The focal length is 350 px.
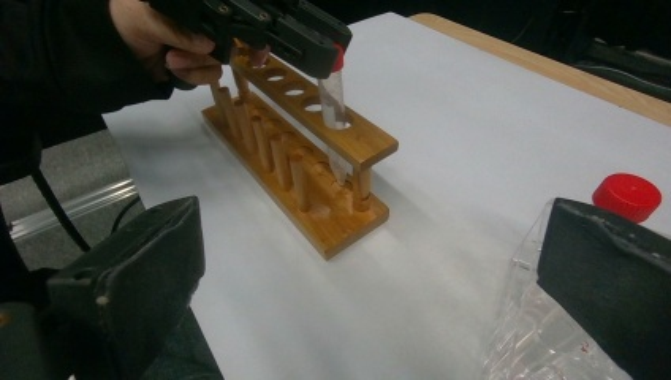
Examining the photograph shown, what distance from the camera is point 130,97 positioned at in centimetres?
28.7

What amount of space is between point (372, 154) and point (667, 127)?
1.243ft

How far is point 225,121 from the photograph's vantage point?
0.346 m

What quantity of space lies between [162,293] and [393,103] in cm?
39.0

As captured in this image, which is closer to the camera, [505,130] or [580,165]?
[580,165]

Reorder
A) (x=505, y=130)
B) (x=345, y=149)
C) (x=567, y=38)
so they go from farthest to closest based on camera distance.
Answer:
(x=567, y=38) > (x=505, y=130) > (x=345, y=149)

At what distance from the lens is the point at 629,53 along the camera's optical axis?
174.3 centimetres

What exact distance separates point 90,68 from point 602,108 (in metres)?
0.526

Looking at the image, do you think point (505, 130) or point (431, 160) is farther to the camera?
point (505, 130)

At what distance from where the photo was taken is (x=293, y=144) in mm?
346

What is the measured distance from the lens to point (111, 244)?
6.4 centimetres

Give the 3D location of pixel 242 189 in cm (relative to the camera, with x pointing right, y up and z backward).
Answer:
(-8.7, 0.0, -32.6)

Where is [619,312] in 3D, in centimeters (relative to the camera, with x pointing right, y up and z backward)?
(5.5, -2.4, -6.6)

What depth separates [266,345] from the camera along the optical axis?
226mm

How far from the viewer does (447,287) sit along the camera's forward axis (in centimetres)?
25.3

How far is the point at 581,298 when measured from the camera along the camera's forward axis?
0.242 feet

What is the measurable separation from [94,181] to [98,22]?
1.241 m
